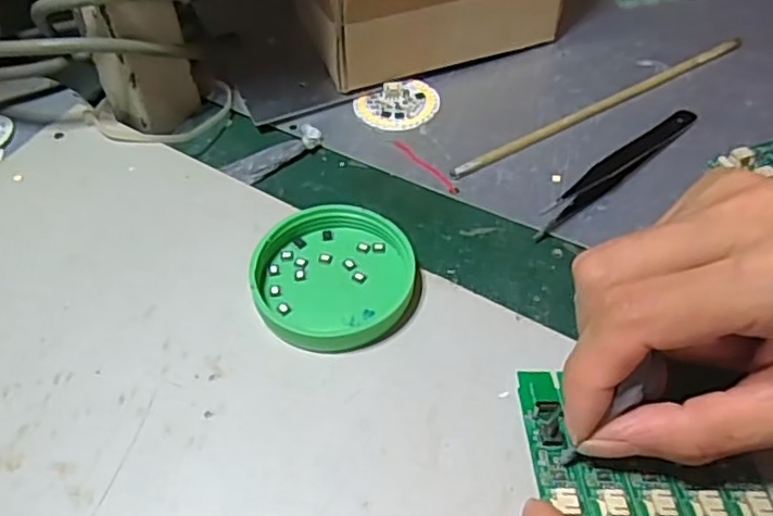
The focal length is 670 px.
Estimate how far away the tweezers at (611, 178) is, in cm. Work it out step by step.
Edge pixels: (536, 232), (696, 115)
True span parallel to the image plane ≈ 9.2 cm
Span in the image = √((696 − 536)² + (232 − 115)²) = 198 px
Distance from the camera = focal length × true span ÷ span in the image = 670 × 9.2 ÷ 198 = 31.1 cm
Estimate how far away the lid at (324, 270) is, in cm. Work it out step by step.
Edge pixels: (248, 278), (419, 279)
True span parallel to the image plane ≈ 6.9 cm
Span in the image = √((419 − 248)² + (279 − 278)²) = 171 px
Distance from the camera = focal length × true span ÷ span in the image = 670 × 6.9 ÷ 171 = 27.0 cm
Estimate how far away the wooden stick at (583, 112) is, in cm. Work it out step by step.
Edge pixels: (453, 175), (741, 41)
True span parallel to the image plane ≈ 16.1 cm
Span in the image = √((741 − 453)² + (175 − 41)²) = 318 px
Distance from the camera = focal length × true span ÷ span in the image = 670 × 16.1 ÷ 318 = 33.9 cm
